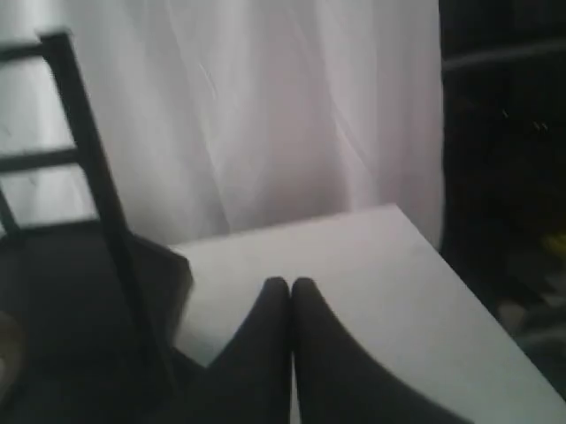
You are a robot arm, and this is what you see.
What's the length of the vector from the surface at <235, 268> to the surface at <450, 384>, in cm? My estimate is 32.4 cm.
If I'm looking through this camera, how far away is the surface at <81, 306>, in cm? About 32.2 cm from the camera.
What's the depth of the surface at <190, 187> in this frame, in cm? The depth is 71.2 cm.
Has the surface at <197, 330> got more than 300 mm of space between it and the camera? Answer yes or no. yes
